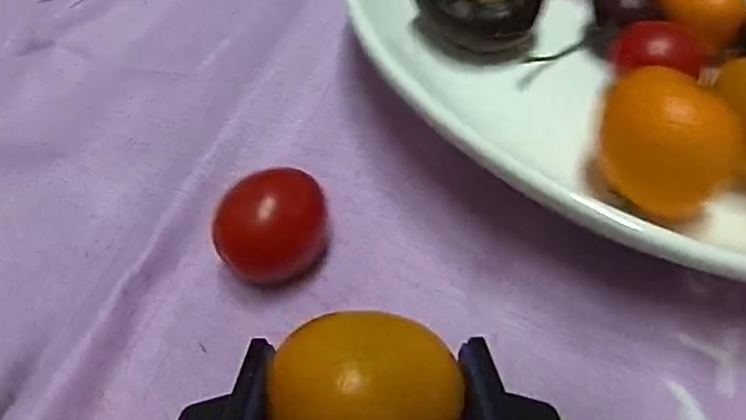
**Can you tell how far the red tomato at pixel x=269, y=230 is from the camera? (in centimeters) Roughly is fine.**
14 centimeters

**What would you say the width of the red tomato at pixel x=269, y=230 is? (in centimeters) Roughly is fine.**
3 centimeters

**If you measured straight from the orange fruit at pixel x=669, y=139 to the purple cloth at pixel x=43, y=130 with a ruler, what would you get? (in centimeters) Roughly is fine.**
22 centimeters

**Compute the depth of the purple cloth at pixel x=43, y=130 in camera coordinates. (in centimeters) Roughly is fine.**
20 centimeters

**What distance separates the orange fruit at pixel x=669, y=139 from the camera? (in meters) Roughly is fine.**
0.12 meters

